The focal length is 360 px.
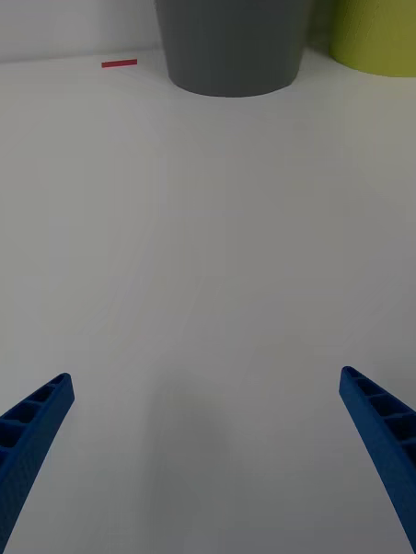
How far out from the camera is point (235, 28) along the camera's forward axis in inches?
13.19

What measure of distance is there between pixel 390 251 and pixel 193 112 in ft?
0.792

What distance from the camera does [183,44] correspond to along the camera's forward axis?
36.2 centimetres

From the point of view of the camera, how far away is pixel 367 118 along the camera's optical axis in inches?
13.59

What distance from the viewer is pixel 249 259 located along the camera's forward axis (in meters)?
0.226

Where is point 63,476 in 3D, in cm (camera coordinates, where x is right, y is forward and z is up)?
(-5.9, 14.7, -8.2)

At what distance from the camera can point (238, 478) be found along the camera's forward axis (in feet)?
0.473

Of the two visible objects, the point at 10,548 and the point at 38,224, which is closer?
the point at 10,548

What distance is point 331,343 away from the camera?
184 mm

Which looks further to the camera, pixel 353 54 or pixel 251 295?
pixel 353 54

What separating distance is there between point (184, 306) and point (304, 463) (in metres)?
0.097

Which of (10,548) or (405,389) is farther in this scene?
(405,389)

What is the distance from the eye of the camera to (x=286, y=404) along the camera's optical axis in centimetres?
16.4

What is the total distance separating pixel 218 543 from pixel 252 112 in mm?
351

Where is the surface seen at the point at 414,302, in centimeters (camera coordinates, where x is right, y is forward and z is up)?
(11.6, 20.0, -1.4)

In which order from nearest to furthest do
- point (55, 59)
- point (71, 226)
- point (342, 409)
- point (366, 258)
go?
1. point (342, 409)
2. point (366, 258)
3. point (71, 226)
4. point (55, 59)

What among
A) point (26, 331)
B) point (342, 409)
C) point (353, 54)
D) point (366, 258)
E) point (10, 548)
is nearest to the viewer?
point (10, 548)

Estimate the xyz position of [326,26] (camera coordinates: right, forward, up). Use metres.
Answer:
(0.163, 0.494, 0.346)

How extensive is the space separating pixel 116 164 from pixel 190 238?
0.377ft

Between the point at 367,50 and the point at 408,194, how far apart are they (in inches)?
9.55

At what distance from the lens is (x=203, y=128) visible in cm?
34.2

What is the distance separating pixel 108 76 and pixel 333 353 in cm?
41.9

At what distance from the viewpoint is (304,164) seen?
296 millimetres
